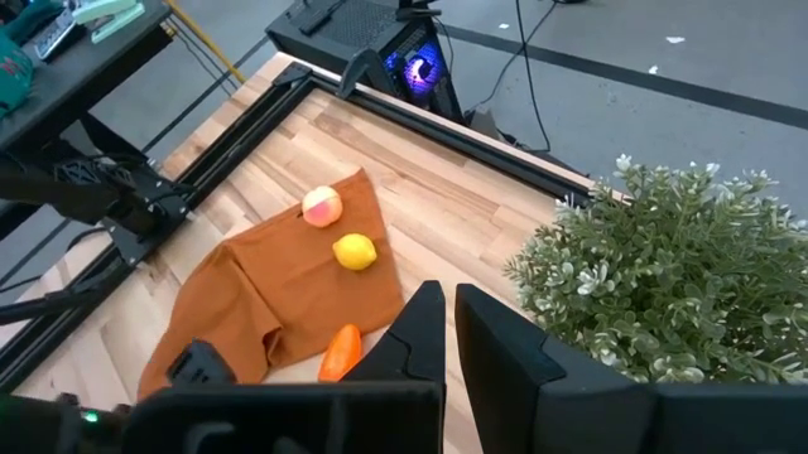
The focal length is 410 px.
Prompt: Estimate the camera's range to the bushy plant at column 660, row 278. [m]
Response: 0.210

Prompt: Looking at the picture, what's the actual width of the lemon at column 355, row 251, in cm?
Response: 4.5

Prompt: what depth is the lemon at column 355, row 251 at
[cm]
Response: 48.2

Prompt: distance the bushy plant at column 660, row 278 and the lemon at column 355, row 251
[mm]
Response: 330

